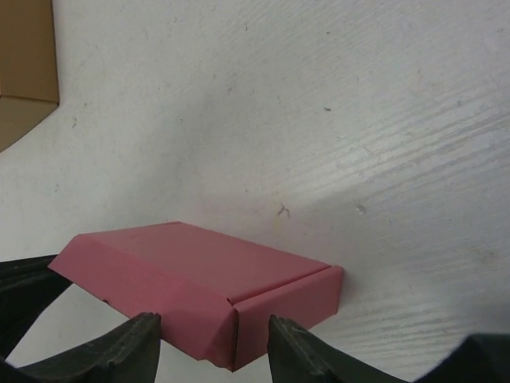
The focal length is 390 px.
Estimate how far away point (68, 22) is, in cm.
40.3
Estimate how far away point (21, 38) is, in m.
0.397
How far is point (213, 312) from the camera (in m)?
0.138
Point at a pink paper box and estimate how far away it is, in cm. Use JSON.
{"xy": [215, 286], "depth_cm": 15.0}
